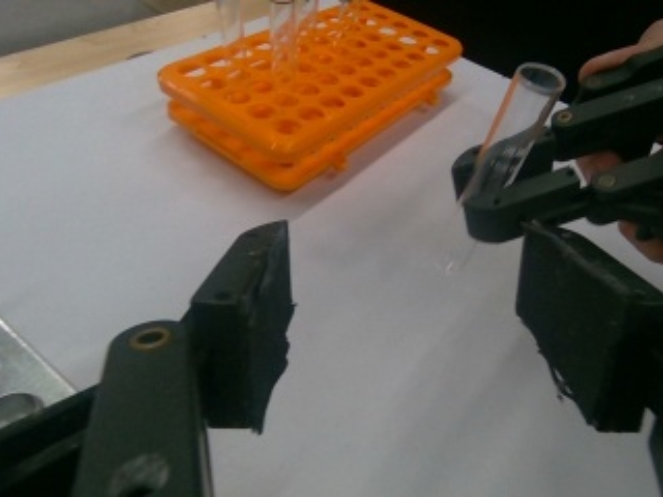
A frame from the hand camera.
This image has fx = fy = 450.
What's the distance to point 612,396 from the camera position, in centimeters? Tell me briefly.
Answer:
The distance from the camera to point 612,396 is 7 centimeters.
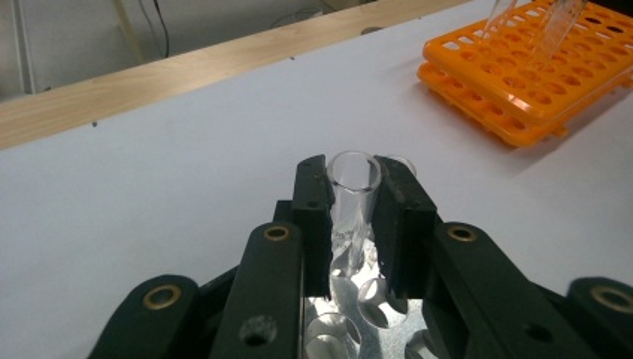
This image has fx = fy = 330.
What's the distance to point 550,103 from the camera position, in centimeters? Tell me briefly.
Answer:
The distance from the camera to point 550,103 is 25 centimeters.
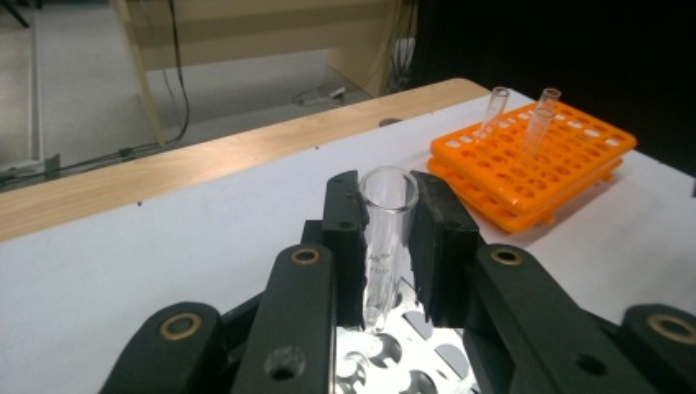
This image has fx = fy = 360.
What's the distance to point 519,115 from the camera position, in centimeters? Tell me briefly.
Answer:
The distance from the camera to point 519,115 is 45 centimeters.
